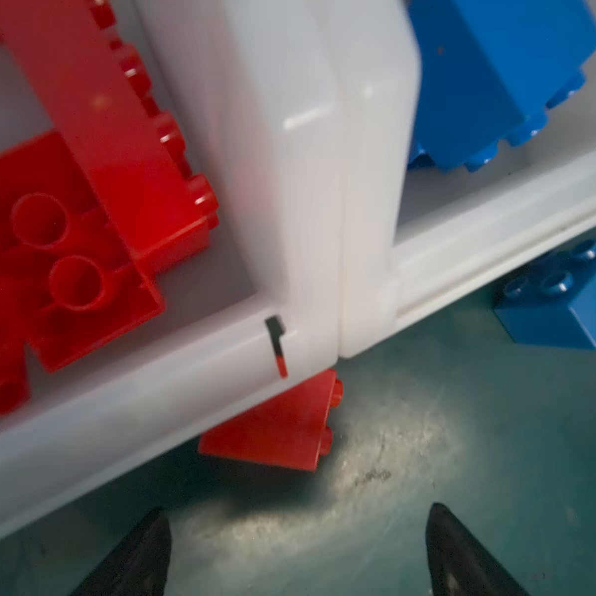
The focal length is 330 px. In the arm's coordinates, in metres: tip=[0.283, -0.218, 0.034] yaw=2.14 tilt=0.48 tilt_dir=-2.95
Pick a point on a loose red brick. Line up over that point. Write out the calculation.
Loose red brick: pixel (279, 428)
Going straight down, the gripper lands at: (279, 468)
Gap right in the image ≈ -0.002 m
Gap up in the image ≈ 0.019 m
Image right, in the arm's axes = (cos(yaw), sin(yaw)) = (cos(2.14), sin(2.14)) = (-0.539, 0.842)
Image up, in the arm's axes = (-sin(yaw), cos(yaw)) = (-0.842, -0.539)
Move = gap right * image right + gap up * image up = -0.002 * (-0.539, 0.842) + 0.019 * (-0.842, -0.539) = (-0.015, -0.012) m
Goal = tip + move = (0.283, -0.218) + (-0.015, -0.012) = (0.268, -0.230) m
Length of the move = sqrt((-0.015)^2 + (-0.012)^2) = 0.019 m
Lined up before moving (within 0.02 m)? 0.019 < 0.02, so yes
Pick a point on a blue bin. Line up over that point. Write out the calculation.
Blue bin: pixel (523, 206)
Going straight down, the gripper lands at: (279, 468)
Gap right in the image ≈ 0.056 m
Gap up in the image ≈ 0.078 m
Image right, in the arm's axes = (cos(yaw), sin(yaw)) = (cos(2.14), sin(2.14)) = (-0.539, 0.842)
Image up, in the arm's axes = (-sin(yaw), cos(yaw)) = (-0.842, -0.539)
Move = gap right * image right + gap up * image up = 0.056 * (-0.539, 0.842) + 0.078 * (-0.842, -0.539) = (-0.096, 0.005) m
Goal = tip + move = (0.283, -0.218) + (-0.096, 0.005) = (0.187, -0.213) m
Length of the move = sqrt((-0.096)^2 + 0.005^2) = 0.096 m
Lined up before moving (within 0.02 m)? 0.096 >= 0.02, so no
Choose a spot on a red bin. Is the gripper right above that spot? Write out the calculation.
Red bin: pixel (135, 381)
Going straight down, the gripper lands at: (279, 468)
Gap right in the image ≈ -0.036 m
Gap up in the image ≈ 0.040 m
Image right, in the arm's axes = (cos(yaw), sin(yaw)) = (cos(2.14), sin(2.14)) = (-0.539, 0.842)
Image up, in the arm's axes = (-sin(yaw), cos(yaw)) = (-0.842, -0.539)
Move = gap right * image right + gap up * image up = -0.036 * (-0.539, 0.842) + 0.040 * (-0.842, -0.539) = (-0.014, -0.052) m
Goal = tip + move = (0.283, -0.218) + (-0.014, -0.052) = (0.269, -0.270) m
Length of the move = sqrt((-0.014)^2 + (-0.052)^2) = 0.054 m
Lined up (within 0.02 m)? 0.054 >= 0.02, so no
